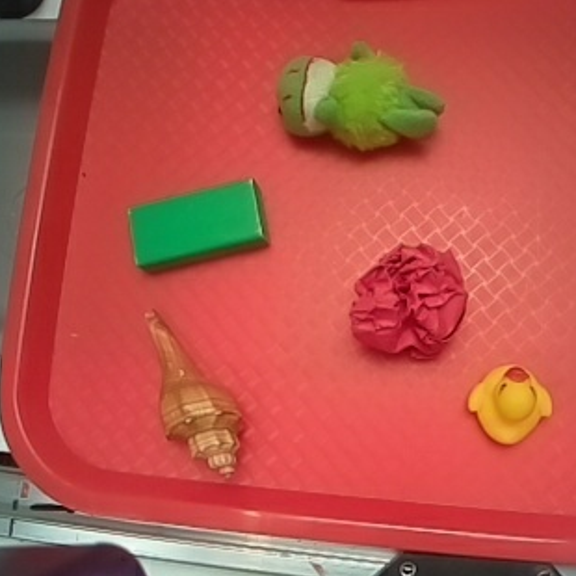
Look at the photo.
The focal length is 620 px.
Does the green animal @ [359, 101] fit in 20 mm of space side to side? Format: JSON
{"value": false}
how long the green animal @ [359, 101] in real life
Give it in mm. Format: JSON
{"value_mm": 63}
